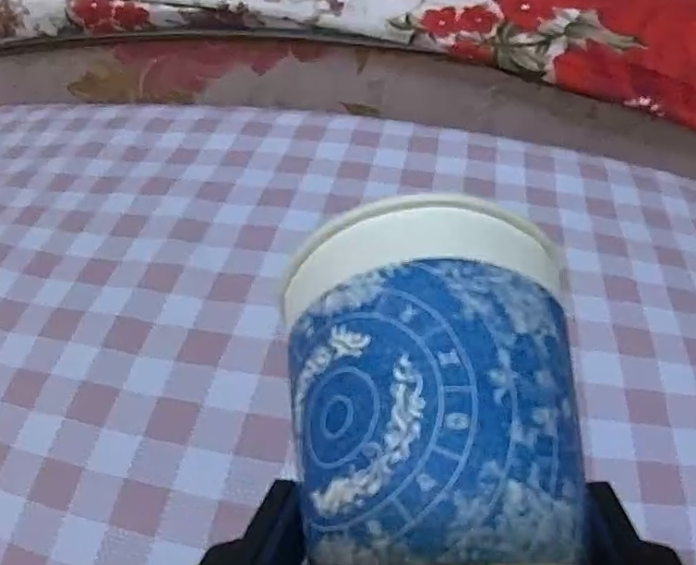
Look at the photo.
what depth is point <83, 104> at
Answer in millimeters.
333

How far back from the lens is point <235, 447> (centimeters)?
15.4

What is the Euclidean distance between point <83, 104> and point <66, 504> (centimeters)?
28.1

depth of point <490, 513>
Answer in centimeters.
8.3

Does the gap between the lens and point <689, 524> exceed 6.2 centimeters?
Yes

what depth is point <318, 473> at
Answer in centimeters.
10.1

